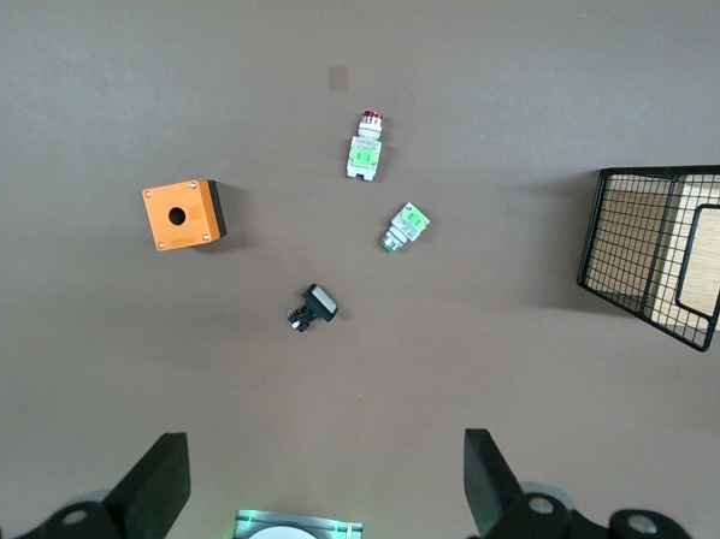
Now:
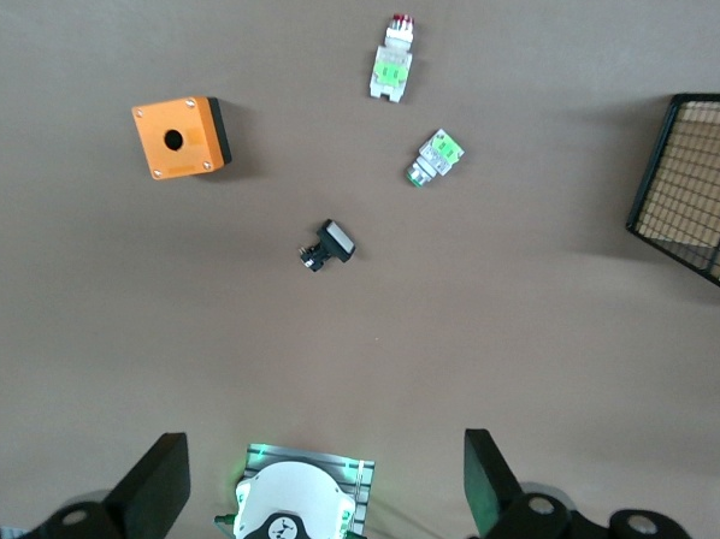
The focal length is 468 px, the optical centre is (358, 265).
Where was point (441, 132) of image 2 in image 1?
[409, 205]
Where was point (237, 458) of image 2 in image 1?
[225, 528]
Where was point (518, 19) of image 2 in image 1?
[467, 113]
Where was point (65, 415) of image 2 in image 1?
[52, 488]
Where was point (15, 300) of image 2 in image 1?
[14, 369]
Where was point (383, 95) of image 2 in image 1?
[358, 175]
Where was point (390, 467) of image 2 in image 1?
[379, 528]
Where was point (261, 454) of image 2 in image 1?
[250, 521]
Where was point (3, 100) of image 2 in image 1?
[25, 186]
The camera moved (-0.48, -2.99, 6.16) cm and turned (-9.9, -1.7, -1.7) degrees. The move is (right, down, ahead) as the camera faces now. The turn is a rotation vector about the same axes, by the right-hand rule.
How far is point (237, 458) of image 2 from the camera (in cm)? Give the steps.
Same point in image 1: (225, 528)
Lens distortion: small
Without the rotation = (225, 528) rotated by (9.9, 1.7, 1.7) degrees = (243, 425)
Disparity in y = 425 − 458 = -33 px
Pixels from centre = 425 − 265 = 160 px
Depth = (focal length × move down − pixels from centre × move ahead) ÷ disparity = (468 × (-2.99) − 160 × 6.16) ÷ (-33) = (-1399.32 − 985.6) ÷ (-33) = -2384.92 ÷ (-33) = 72.3 cm
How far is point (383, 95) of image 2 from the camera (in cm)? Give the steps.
Same point in image 1: (358, 175)
Lens distortion: small
Without the rotation = (358, 175) rotated by (9.9, 1.7, 1.7) degrees = (376, 88)
Disparity in x = 376 − 383 = -7 px, too small to triangulate
Depth ≈ 52.3 cm
